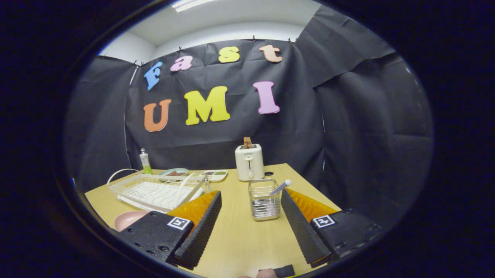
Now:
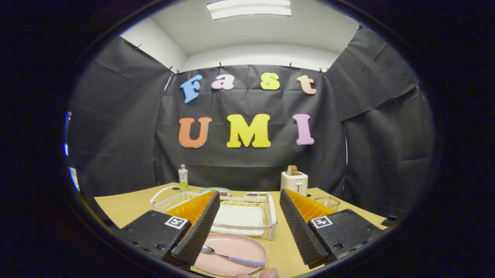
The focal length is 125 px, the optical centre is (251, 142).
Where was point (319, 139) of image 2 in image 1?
[287, 107]
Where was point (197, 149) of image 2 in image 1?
[161, 131]
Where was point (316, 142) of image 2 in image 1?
[283, 110]
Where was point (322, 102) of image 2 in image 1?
[289, 69]
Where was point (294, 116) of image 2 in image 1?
[254, 85]
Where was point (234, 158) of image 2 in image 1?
[194, 136]
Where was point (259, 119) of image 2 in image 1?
[216, 91]
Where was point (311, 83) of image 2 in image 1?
[276, 52]
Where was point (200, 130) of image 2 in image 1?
[161, 113]
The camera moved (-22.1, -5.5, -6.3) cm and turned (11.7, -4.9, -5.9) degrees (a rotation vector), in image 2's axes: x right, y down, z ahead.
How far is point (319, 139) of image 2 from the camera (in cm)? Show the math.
In image 1: (287, 107)
Lens distortion: too large to triangulate
Depth by eye ≈ 96.5 cm
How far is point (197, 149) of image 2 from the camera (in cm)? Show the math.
In image 1: (161, 131)
Lens distortion: too large to triangulate
Depth by eye ≈ 95.9 cm
